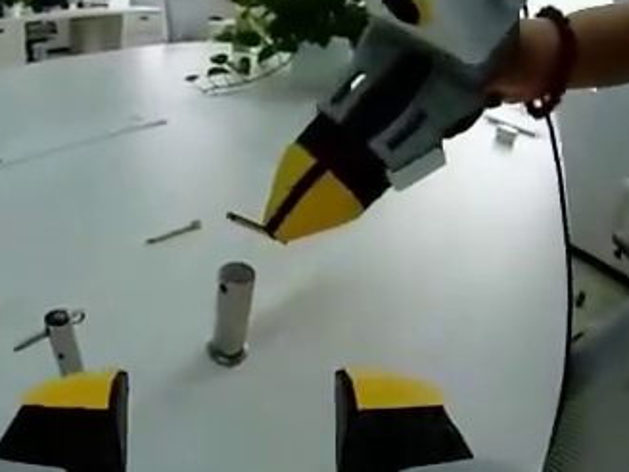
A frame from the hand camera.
Input: distance camera the spot at pixel (495, 146)
Output: From the viewpoint of this photo, the spot at pixel (495, 146) is 775 millimeters away.
Input: The spot at pixel (305, 23) is how far from the camera?
Output: The depth of the spot at pixel (305, 23) is 724 millimeters.
Input: So how far away from us is the spot at pixel (123, 311) in this picture?
Output: The range from the camera to the spot at pixel (123, 311) is 248 millimeters.
Input: How far does the spot at pixel (259, 213) sit from the spot at pixel (298, 369)?
Output: The spot at pixel (298, 369) and the spot at pixel (259, 213) sit about 182 millimeters from each other.
Input: Can you tell how far the spot at pixel (217, 173) is from the camera?
Output: The estimated depth of the spot at pixel (217, 173) from the camera is 440 millimeters.
Input: Can you tell how far the spot at pixel (259, 213) is from the camera?
Output: The photo places the spot at pixel (259, 213) at a depth of 387 millimeters.
Input: is the spot at pixel (300, 162) closer than 300 millimeters to the camera
Output: yes
